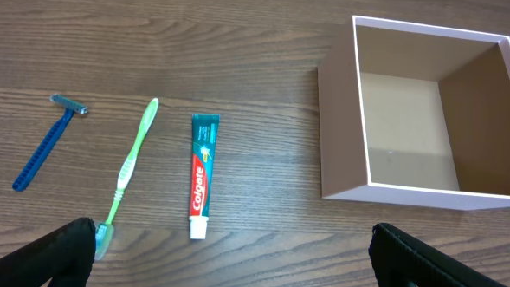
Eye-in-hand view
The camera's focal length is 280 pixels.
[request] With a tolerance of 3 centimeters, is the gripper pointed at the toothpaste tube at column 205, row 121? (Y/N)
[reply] N
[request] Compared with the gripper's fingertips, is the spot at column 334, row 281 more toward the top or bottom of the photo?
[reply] bottom
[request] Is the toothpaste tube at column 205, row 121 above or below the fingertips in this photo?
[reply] above
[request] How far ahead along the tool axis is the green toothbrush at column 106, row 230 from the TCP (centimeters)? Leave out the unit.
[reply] 15.0
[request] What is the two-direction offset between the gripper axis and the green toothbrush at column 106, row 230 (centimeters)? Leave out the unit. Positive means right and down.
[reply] -13.6, 15.1
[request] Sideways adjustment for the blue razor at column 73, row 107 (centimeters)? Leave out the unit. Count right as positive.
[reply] -19.1
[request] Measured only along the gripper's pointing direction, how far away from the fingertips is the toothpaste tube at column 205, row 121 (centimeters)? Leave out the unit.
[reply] 24.6
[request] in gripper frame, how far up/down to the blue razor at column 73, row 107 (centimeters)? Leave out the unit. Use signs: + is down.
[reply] 4.6
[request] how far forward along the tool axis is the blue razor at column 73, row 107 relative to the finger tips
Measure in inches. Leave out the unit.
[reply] 9.4
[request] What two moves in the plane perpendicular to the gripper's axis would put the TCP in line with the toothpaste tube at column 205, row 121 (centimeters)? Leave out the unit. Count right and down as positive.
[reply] -3.6, 6.8
